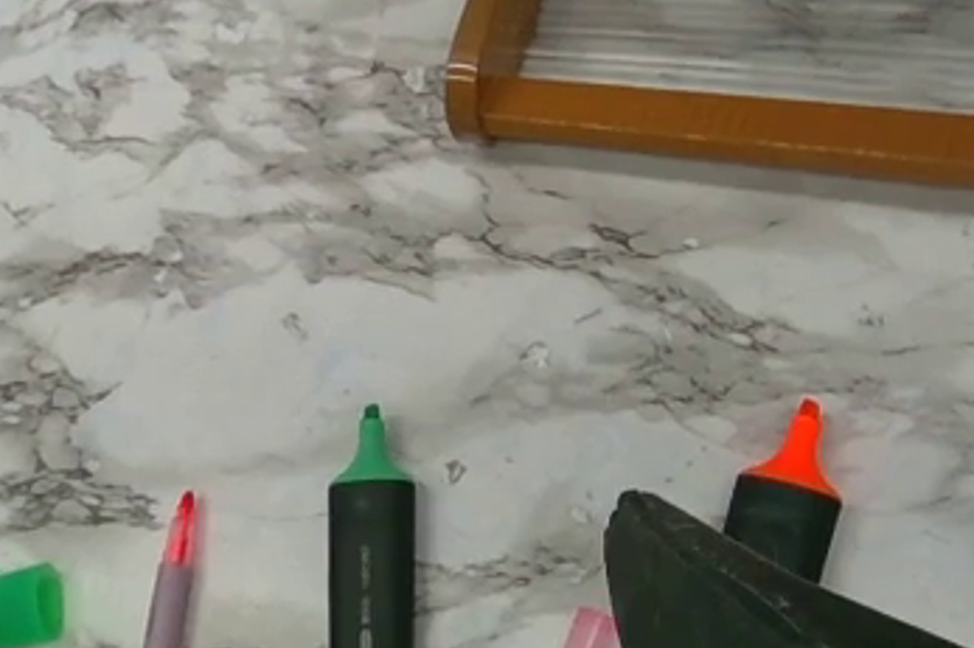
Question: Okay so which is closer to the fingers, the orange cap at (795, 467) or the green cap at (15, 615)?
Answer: The fingertips lie closer to one of the orange cap at (795, 467) and the green cap at (15, 615): the orange cap.

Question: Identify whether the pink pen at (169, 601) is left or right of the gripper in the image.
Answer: To reach the pink pen at (169, 601), the hand has to go left.

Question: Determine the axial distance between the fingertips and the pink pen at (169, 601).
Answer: The fingertips would draw level with the pink pen at (169, 601) after a forward move of 9.4 cm.

